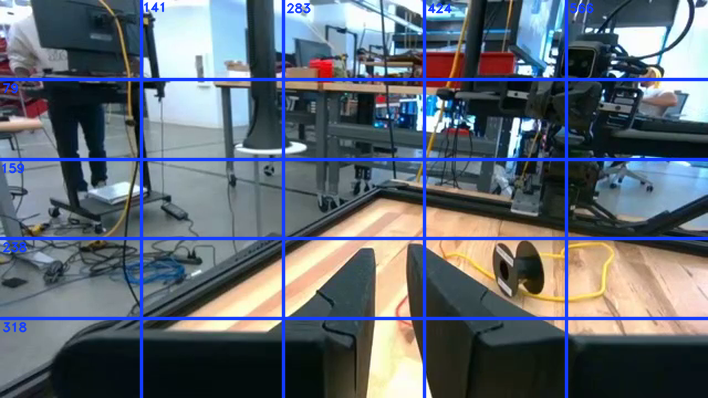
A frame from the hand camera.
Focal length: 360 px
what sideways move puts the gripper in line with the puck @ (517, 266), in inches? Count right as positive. 7.3
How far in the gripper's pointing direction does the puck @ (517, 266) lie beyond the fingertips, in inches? 11.4
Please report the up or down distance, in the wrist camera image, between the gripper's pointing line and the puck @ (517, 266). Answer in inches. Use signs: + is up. -6.6
